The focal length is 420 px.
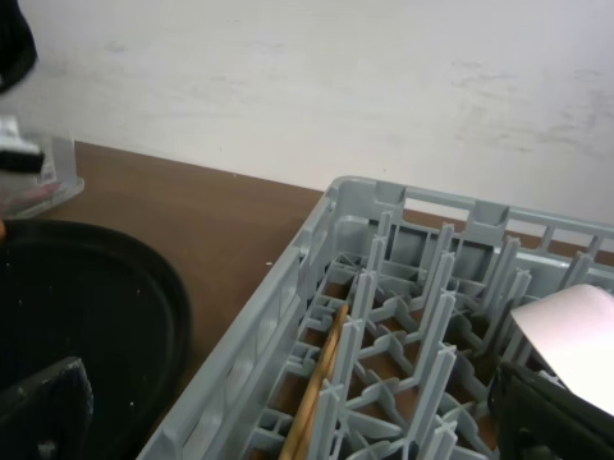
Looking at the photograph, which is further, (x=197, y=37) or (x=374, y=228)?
(x=197, y=37)

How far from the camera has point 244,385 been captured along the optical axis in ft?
0.76

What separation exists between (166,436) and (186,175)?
21.35 inches

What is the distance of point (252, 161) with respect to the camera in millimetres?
667

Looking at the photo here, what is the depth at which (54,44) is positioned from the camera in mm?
679

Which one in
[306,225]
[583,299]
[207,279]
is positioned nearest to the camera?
[583,299]

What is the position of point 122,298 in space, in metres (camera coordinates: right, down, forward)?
(-0.170, 0.063, 0.373)

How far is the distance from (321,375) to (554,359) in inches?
5.61

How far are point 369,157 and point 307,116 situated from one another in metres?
0.11

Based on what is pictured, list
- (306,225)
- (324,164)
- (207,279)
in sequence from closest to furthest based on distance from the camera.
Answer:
1. (306,225)
2. (207,279)
3. (324,164)

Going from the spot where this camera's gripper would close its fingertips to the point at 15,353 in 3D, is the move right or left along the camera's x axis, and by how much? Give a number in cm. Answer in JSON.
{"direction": "left", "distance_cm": 21.8}

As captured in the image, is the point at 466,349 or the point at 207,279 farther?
the point at 207,279

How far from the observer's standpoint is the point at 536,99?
20.53 inches

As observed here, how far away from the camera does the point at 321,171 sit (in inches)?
25.23

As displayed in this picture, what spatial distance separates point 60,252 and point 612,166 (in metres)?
0.65

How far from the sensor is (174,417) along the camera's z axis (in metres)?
0.17

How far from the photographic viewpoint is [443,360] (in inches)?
8.99

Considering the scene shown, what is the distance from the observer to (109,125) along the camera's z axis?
718 mm

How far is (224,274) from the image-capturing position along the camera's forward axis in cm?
43.2

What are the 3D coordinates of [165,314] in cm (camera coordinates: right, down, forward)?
(-12.4, 7.5, 35.8)

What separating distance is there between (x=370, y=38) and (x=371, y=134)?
126 millimetres

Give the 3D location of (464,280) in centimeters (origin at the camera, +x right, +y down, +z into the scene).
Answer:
(16.0, 5.1, 43.1)

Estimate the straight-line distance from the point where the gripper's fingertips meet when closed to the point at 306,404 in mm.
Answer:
193

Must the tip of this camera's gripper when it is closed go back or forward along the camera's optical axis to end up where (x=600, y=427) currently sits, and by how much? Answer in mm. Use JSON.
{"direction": "back", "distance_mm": 28}

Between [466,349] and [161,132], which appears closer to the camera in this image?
[466,349]

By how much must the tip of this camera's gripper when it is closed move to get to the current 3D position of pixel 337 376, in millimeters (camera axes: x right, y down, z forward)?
(24, 55, 162)

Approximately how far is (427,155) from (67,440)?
0.57 meters
